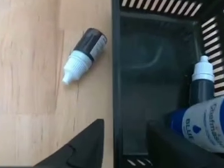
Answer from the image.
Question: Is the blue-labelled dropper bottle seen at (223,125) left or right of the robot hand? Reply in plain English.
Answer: Relative to the gripper, the blue-labelled dropper bottle seen at (223,125) is on the right.

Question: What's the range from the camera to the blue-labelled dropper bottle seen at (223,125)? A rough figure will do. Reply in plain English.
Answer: The distance from the camera to the blue-labelled dropper bottle seen at (223,125) is 11 cm.

